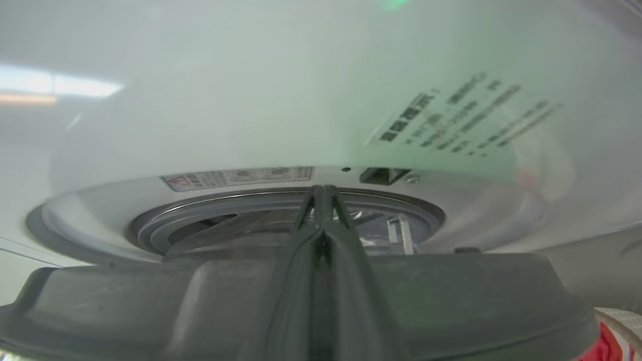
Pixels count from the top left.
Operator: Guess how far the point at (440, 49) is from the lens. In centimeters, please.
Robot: 6.6 centimetres from the camera.
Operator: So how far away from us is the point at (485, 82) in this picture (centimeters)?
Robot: Somewhere near 7.3 centimetres.
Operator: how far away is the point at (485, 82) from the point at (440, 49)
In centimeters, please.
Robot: Looks like 2.0 centimetres.
